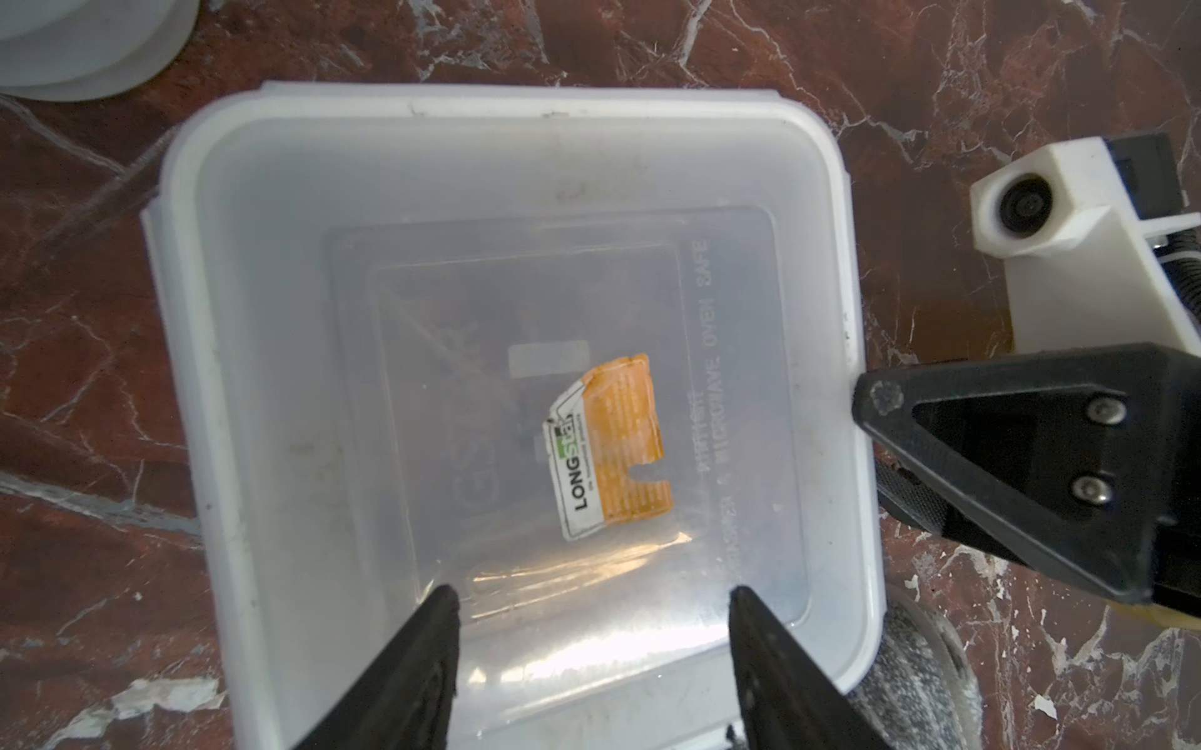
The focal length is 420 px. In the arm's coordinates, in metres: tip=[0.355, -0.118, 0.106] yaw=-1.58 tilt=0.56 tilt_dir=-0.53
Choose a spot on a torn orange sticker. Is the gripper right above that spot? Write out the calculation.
Torn orange sticker: at (619, 417)
Going straight down, the gripper lands at: (552, 529)
Error right in the image: about 0.022 m
Error up in the image: about 0.036 m
Image right, in the arm's axes = (cos(yaw), sin(yaw)) = (cos(-1.58), sin(-1.58)) = (-0.009, -1.000)
Image up, in the arm's axes = (-sin(yaw), cos(yaw)) = (1.000, -0.009)
Move = error right * image right + error up * image up = 0.022 * (-0.009, -1.000) + 0.036 * (1.000, -0.009) = (0.036, -0.022) m
Goal = tip + move = (0.355, -0.118) + (0.036, -0.022) = (0.391, -0.140) m
Length of the move = sqrt(0.036^2 + (-0.022)^2) = 0.042 m
Lined up (within 0.02 m)? 0.042 >= 0.02, so no
